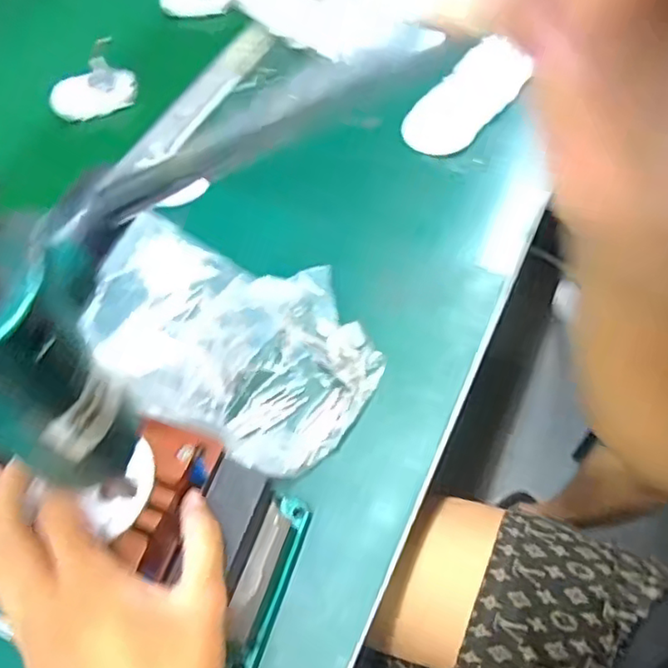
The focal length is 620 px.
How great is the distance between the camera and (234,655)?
349 mm

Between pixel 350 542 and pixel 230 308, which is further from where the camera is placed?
pixel 230 308

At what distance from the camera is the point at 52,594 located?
0.278 meters

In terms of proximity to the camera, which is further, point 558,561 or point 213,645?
point 558,561

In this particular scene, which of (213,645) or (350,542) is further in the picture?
(350,542)

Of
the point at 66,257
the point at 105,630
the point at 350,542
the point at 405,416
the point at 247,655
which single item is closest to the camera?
the point at 66,257

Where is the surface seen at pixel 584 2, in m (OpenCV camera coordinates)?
(0.047, -0.062, 0.116)

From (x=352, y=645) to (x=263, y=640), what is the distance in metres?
0.051

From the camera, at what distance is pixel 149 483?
307 mm

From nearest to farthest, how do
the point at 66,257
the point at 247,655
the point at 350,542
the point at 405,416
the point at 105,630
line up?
the point at 66,257
the point at 105,630
the point at 247,655
the point at 350,542
the point at 405,416

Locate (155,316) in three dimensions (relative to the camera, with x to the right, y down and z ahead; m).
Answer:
(-0.141, -0.014, 0.495)

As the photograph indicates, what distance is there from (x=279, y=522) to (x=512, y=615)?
208 mm

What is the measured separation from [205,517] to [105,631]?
0.229 feet

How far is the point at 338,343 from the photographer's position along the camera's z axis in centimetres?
45.1

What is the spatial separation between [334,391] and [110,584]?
21.1 cm

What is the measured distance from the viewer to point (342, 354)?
0.447m

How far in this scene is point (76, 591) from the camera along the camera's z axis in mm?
278

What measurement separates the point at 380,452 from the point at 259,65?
1.502 ft

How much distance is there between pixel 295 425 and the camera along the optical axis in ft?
1.426

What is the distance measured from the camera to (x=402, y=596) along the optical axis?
1.629ft

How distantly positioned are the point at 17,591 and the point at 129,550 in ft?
0.164

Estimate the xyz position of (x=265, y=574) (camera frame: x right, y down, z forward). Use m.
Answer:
(-0.040, 0.139, 0.360)

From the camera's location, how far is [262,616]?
14.24 inches
